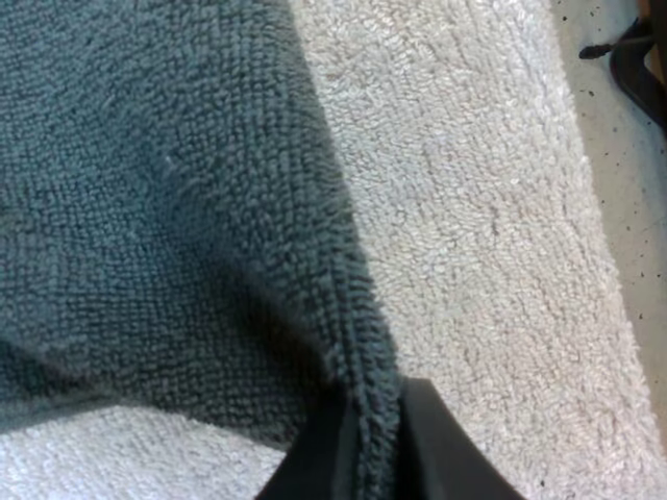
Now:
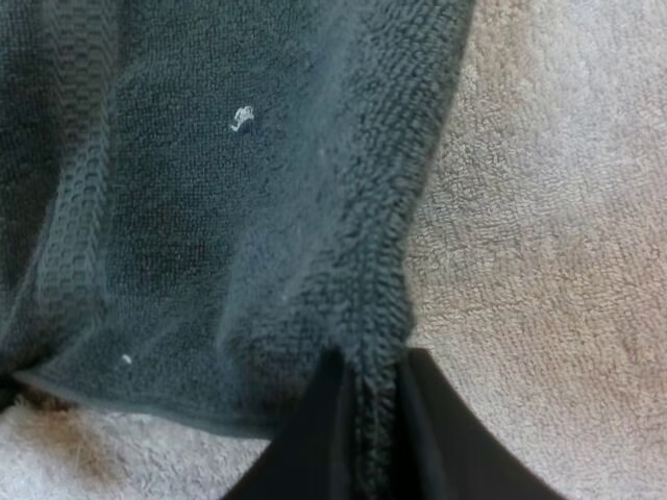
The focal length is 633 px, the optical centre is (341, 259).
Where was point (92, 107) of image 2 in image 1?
out of view
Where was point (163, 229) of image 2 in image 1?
out of view
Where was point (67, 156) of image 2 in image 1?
out of view
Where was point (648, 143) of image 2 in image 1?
[379, 65]
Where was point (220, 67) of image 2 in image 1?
out of view
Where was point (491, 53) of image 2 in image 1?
out of view
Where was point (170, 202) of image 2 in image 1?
out of view
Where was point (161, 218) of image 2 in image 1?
out of view
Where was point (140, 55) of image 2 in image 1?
out of view
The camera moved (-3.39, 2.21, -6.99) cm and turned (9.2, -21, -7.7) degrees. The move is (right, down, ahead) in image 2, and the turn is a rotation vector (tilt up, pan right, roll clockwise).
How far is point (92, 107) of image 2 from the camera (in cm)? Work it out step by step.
Match in image 1: out of view, so can't triangulate
Estimated depth ~ 17.0 cm
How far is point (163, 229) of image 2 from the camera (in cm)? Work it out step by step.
Match in image 1: out of view, so can't triangulate
Estimated depth ~ 17.1 cm
